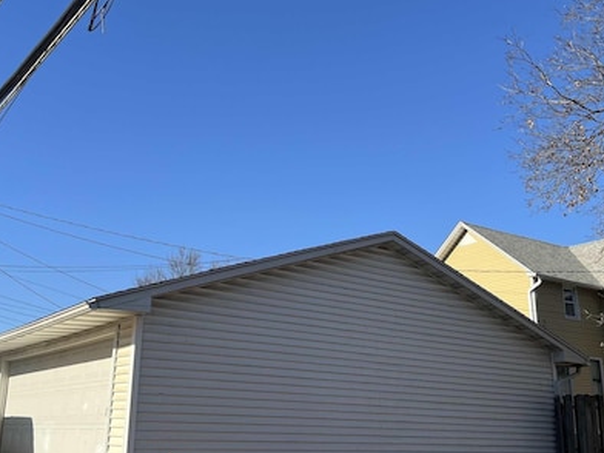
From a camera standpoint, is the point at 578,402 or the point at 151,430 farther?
the point at 578,402

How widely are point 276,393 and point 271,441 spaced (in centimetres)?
66

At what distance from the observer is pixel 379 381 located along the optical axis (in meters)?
11.4

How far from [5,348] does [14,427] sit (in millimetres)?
1474

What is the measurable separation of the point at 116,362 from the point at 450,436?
6.10 m

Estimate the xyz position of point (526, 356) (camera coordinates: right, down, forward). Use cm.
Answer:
(431, 251, 1370)

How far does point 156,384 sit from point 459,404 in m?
5.92

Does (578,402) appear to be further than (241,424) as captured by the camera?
Yes

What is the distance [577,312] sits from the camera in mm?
23833

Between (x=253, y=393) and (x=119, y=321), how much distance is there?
7.03 feet

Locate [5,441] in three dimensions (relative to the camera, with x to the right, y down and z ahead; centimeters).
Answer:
(-565, 410, 1308)

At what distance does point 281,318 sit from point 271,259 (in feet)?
3.03

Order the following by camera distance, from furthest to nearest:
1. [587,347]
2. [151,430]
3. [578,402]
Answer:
[587,347] > [578,402] > [151,430]

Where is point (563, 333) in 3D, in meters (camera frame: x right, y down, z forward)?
(8.42, 3.46, 23.01)

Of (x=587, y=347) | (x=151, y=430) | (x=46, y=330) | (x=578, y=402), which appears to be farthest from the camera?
(x=587, y=347)

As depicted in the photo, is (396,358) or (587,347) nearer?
(396,358)

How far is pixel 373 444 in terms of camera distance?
1108cm

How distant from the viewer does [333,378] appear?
10.8m

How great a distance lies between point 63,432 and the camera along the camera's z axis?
10624 mm

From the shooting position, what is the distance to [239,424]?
31.6 ft

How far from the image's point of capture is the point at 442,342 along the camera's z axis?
40.8 ft

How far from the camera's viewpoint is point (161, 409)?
8919 millimetres

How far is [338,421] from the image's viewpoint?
35.2 feet
